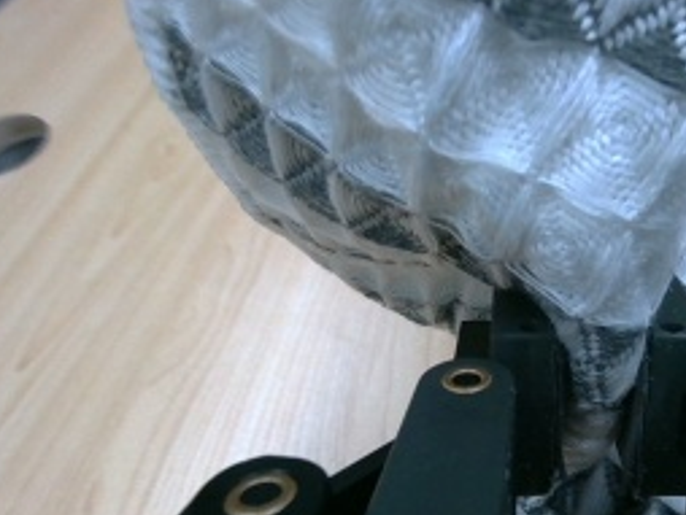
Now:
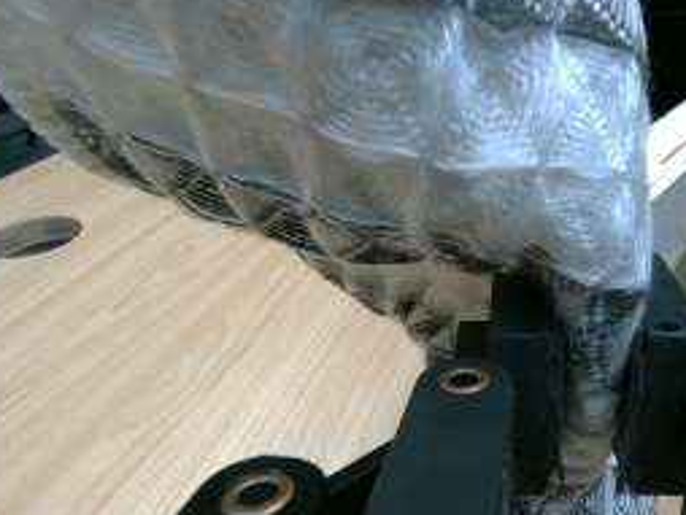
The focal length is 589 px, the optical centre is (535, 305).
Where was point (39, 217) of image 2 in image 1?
[1, 116]
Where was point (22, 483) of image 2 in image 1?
[88, 437]
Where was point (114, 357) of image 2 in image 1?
[130, 294]
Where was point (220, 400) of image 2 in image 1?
[244, 336]
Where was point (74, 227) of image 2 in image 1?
[40, 126]
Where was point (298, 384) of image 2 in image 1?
[316, 312]
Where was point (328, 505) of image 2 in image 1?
on the gripper
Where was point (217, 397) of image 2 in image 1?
[241, 333]
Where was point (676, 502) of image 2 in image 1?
out of view
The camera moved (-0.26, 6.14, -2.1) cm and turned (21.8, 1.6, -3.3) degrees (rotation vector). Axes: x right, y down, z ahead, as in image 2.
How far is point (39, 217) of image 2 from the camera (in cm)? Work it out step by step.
Match in image 1: (1, 116)
Lens distortion: small
Without the rotation = (1, 116) rotated by (-21.8, -1.6, 3.3) degrees = (7, 315)
Disparity in y = 315 − 217 = 98 px
Pixels from centre = 315 − 305 = 10 px
Depth = (focal length × move down − pixels from centre × move ahead) / disparity = (589 × 6.14 − 10 × (-2.1)) / 98 = (3616.46 − (-21)) / 98 = 3637.46 / 98 = 37.1 cm
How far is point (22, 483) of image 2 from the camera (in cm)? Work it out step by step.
Match in image 1: (88, 437)
Lens distortion: small
Without the rotation = (88, 437) rotated by (-21.8, -1.6, 3.3) degrees = (-36, 681)
Disparity in y = 681 − 483 = 198 px
Pixels from centre = 681 − 305 = 376 px
Depth = (focal length × move down − pixels from centre × move ahead) / disparity = (589 × 6.14 − 376 × (-2.1)) / 198 = (3616.46 − (-789.6)) / 198 = 4406.06 / 198 = 22.3 cm
